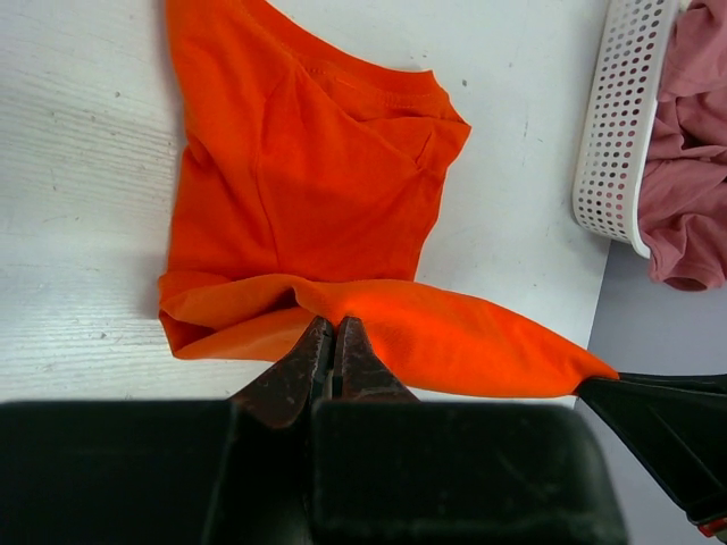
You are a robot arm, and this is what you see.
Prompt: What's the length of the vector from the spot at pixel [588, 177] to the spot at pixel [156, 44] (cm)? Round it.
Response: 49 centimetres

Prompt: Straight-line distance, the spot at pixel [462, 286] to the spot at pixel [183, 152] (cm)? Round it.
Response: 30 centimetres

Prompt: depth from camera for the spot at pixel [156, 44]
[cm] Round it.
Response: 25 centimetres

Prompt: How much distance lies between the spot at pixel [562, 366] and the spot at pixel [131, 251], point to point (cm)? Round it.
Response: 26 centimetres

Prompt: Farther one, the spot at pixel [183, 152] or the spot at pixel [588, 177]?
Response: The spot at pixel [588, 177]

